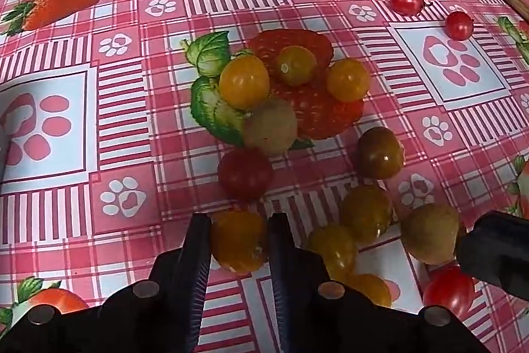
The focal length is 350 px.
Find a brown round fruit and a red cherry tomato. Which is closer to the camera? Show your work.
Brown round fruit: at (378, 157), depth ≈ 13.3 cm
Red cherry tomato: at (450, 289), depth ≈ 10.6 cm
Depths: 10.6 < 13.3
Answer: red cherry tomato
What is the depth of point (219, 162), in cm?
13.4
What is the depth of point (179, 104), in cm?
16.3
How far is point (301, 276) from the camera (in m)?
0.086
